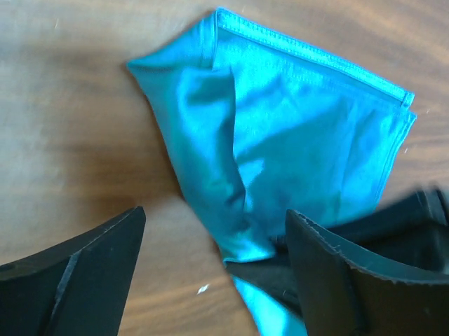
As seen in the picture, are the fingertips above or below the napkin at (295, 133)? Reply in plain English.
In the picture, the fingertips are below the napkin at (295, 133).
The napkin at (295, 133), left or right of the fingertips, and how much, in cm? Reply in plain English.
Taken left-right from the claw, the napkin at (295, 133) is located 5 cm to the right.
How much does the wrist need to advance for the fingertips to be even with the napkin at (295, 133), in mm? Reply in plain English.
Moving straight along its axis, the tool tip reaches the level of the napkin at (295, 133) after 61 mm.
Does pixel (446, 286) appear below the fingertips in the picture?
Yes.
